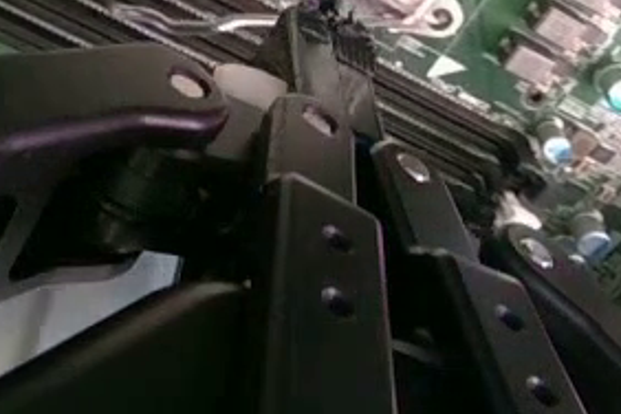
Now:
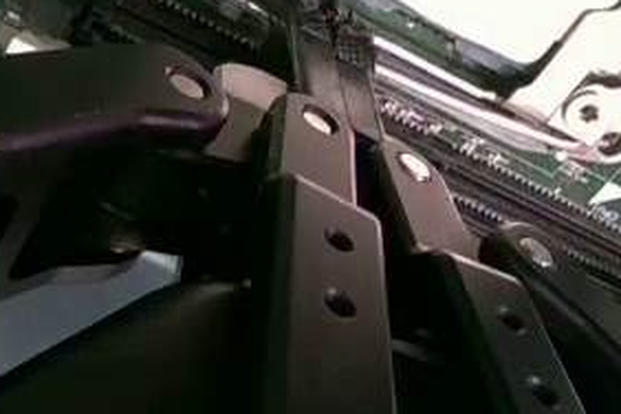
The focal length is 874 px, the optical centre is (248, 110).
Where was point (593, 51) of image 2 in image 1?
out of view
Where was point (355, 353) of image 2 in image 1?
on the gripper
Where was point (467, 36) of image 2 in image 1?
out of view
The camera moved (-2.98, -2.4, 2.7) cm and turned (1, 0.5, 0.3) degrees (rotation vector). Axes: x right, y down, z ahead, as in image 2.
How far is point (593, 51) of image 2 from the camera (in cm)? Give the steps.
In image 1: out of view, so can't triangulate
Depth by eye ≈ 15.4 cm
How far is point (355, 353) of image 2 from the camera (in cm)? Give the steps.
In image 1: it moves with the camera, so can't triangulate
Depth by eye ≈ 7.7 cm
